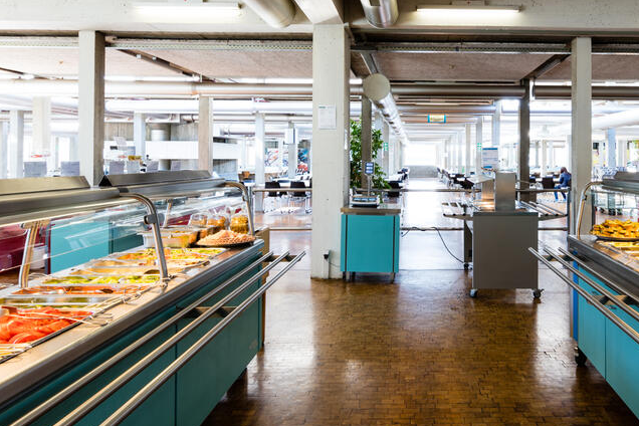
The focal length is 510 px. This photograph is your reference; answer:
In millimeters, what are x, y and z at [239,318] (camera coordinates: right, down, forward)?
(-463, 652, 3510)

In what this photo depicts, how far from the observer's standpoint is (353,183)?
8619 mm

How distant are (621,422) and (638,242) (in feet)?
4.28

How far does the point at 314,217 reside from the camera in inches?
266

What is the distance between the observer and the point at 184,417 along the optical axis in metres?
2.76

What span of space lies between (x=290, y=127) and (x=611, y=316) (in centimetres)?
2224

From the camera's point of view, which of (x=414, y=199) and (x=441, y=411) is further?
(x=414, y=199)

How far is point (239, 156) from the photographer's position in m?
25.9

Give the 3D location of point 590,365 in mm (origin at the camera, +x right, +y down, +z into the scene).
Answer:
(2056, 1160, 3682)

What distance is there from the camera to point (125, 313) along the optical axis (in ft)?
8.06

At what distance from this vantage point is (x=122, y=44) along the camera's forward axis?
7.81m

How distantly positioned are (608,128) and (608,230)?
1580 centimetres

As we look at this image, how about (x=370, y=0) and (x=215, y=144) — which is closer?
(x=370, y=0)

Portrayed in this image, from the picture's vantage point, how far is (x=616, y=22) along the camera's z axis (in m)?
5.64

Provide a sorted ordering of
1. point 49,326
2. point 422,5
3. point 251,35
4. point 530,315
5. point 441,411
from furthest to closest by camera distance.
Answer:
point 251,35, point 422,5, point 530,315, point 441,411, point 49,326

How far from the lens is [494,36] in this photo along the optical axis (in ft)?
22.8

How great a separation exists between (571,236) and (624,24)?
11.5 ft

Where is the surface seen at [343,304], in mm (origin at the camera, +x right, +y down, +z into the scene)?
(297, 948, 5585)

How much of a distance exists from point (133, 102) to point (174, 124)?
43.2 feet

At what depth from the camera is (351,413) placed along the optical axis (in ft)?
10.8

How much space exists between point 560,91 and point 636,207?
27.0 feet

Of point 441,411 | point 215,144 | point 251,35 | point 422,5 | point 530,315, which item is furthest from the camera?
point 215,144

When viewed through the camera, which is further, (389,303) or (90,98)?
(90,98)
